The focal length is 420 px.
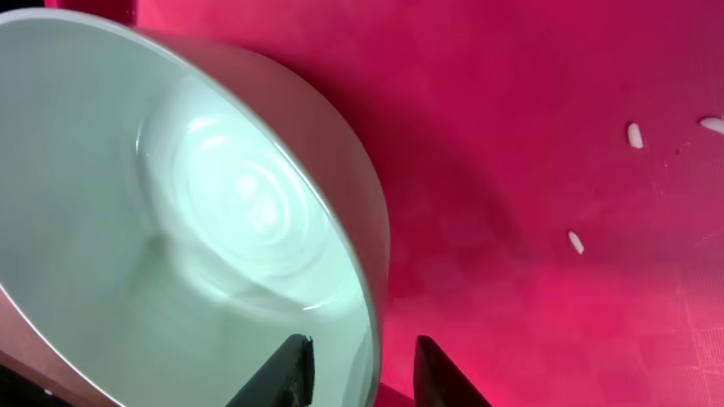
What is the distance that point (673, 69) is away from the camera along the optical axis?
81 millimetres

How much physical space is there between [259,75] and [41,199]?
7.2cm

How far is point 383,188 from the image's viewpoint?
0.374 feet

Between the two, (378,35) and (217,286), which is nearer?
(378,35)

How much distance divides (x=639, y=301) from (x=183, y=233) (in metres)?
0.130

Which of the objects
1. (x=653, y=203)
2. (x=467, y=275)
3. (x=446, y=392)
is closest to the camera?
(x=446, y=392)

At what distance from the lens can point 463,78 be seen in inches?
3.71

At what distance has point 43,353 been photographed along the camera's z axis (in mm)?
256

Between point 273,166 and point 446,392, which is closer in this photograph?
point 446,392

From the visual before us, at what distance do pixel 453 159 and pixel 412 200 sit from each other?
1.6 centimetres

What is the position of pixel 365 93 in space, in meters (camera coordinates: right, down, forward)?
(0.001, -0.027, 0.104)

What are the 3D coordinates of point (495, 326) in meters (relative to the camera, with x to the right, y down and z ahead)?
(0.039, 0.037, 0.124)

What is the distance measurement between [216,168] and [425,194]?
0.059m

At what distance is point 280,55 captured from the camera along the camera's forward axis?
0.107m

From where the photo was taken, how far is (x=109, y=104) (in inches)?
4.14

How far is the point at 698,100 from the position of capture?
8.1 cm

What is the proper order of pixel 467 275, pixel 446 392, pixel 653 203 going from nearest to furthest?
pixel 446 392
pixel 653 203
pixel 467 275

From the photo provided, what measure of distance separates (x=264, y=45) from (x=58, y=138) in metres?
0.057

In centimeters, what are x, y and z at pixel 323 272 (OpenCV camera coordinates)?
(-1.1, 2.0, 12.3)

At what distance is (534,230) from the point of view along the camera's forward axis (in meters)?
0.105

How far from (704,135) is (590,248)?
3.4cm

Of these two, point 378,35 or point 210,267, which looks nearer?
point 378,35

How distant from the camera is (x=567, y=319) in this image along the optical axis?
11.4cm
